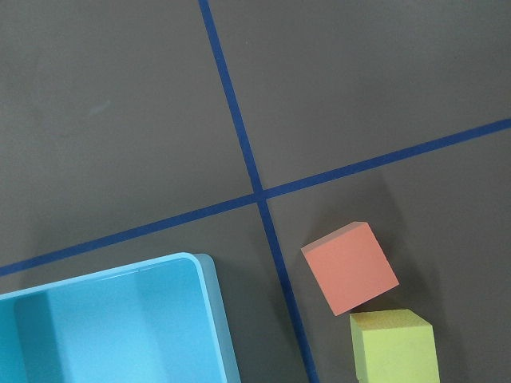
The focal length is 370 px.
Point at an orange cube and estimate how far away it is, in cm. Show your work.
Pixel: (348, 263)
Endpoints: (318, 282), (382, 250)
Size in the image = √((382 − 318)² + (282 − 250)²) = 72 px
Physical size ≈ 6.2 cm
Distance from the camera = focal length × physical size ÷ size in the image = 370 × 6.2 ÷ 72 = 31.9 cm
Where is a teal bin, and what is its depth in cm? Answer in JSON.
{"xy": [142, 322], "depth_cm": 38.3}
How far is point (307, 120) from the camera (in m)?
0.39
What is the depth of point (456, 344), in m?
0.37
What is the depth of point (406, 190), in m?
0.38
